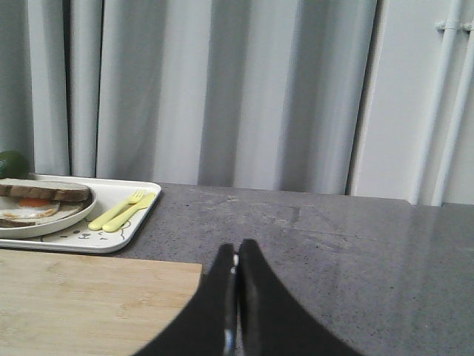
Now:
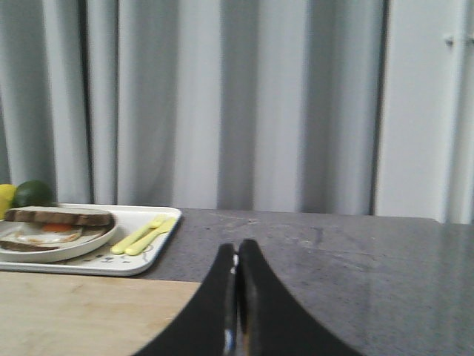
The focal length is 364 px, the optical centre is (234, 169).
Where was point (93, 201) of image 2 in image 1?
[72, 172]
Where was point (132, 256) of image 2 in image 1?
[110, 233]
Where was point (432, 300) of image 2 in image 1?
[396, 281]
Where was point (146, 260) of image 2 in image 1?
[123, 237]
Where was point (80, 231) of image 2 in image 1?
[57, 206]
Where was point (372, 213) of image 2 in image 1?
[348, 193]
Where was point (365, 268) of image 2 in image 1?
[336, 248]
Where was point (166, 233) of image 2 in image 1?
[145, 209]
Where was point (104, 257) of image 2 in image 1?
[81, 233]
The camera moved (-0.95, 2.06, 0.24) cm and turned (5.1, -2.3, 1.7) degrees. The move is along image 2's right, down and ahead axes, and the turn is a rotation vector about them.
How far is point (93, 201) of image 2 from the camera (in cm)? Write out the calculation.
Same point in image 1: (72, 172)
Lens distortion: small
With the camera's turn undone = (72, 172) rotated by (-5.1, 2.3, -1.7) degrees = (89, 209)
Parallax in y = 209 − 201 = 8 px, too small to triangulate
Depth ≈ 81.3 cm
